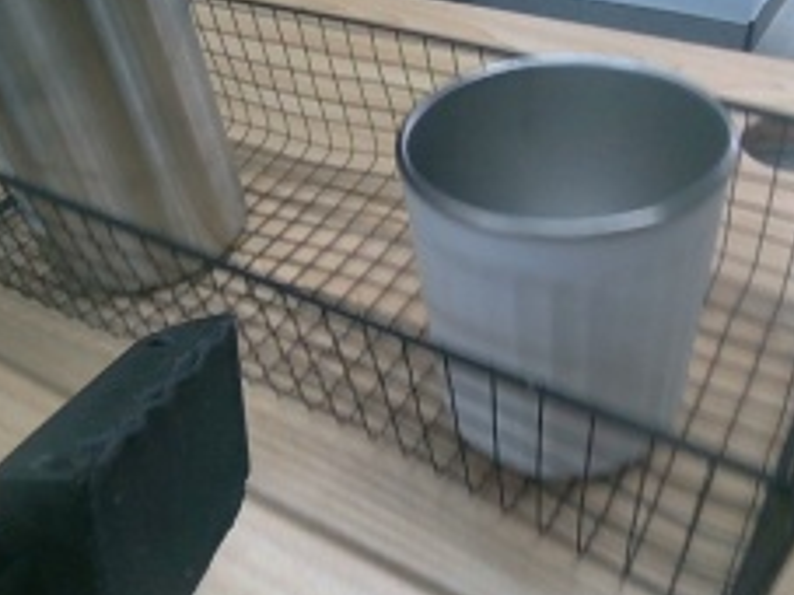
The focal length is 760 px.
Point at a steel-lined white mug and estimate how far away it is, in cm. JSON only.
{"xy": [571, 152], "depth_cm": 24.2}
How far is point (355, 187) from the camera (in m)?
0.364
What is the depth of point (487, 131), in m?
0.233
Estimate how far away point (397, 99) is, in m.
0.427
